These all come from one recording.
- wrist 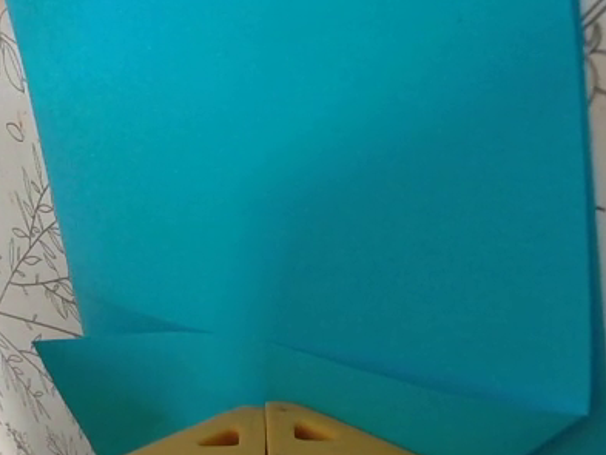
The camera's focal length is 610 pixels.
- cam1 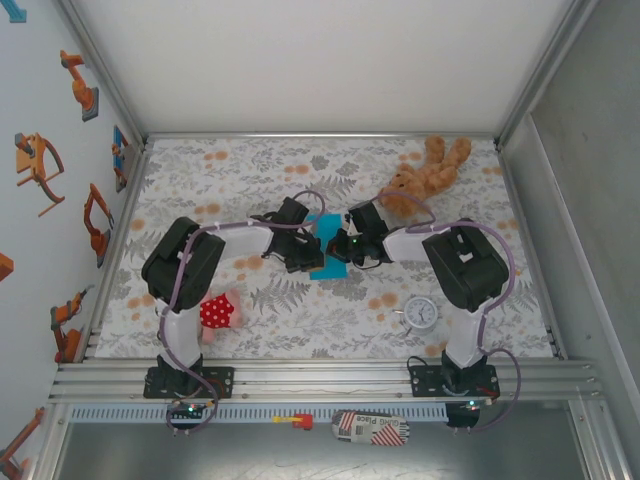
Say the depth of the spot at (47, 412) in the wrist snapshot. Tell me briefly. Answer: Somewhere near 15.0 centimetres.
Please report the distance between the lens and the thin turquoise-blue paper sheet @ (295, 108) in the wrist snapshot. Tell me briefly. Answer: 7.8 centimetres or so.
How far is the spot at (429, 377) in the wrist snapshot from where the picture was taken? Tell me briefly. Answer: 7.5 centimetres from the camera.
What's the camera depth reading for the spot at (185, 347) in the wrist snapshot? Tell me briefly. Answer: Close to 10.5 centimetres.
